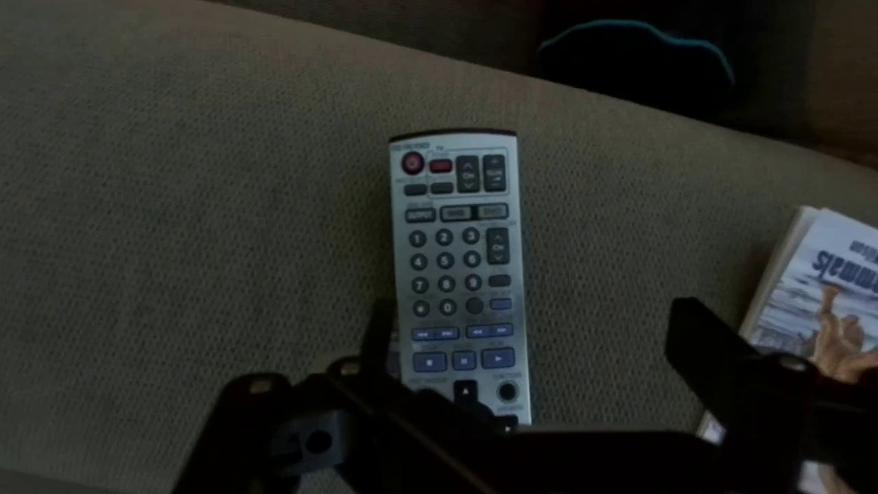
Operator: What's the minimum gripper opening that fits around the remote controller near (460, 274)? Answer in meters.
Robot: 0.053 meters.
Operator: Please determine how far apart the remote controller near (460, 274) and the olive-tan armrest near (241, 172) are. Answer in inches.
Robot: 4.2 inches.
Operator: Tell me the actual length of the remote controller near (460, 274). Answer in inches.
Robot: 4.2 inches.
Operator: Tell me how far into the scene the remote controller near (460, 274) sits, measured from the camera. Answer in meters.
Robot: 0.207 meters.
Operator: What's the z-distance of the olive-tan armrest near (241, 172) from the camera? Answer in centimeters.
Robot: 22.3 centimeters.
